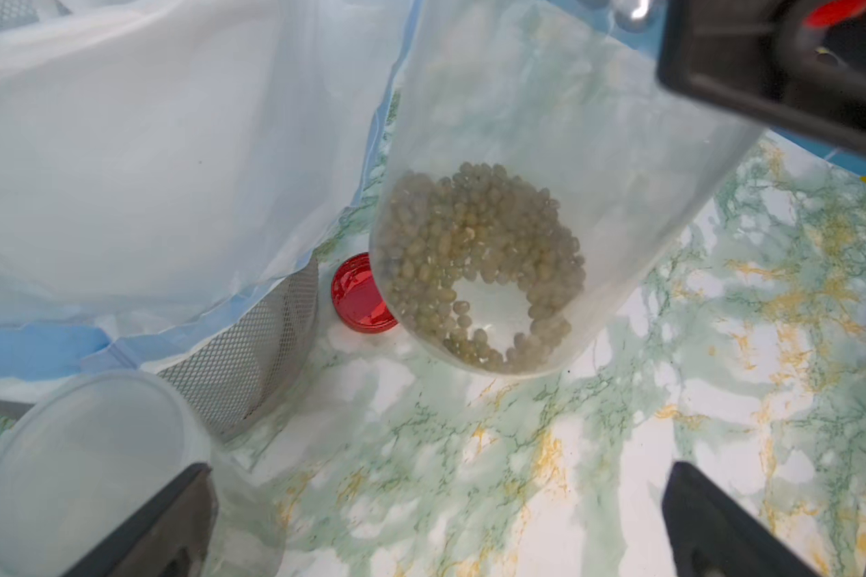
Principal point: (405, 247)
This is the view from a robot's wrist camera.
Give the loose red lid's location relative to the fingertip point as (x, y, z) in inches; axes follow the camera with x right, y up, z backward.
(-2.2, 0.0, -10.7)

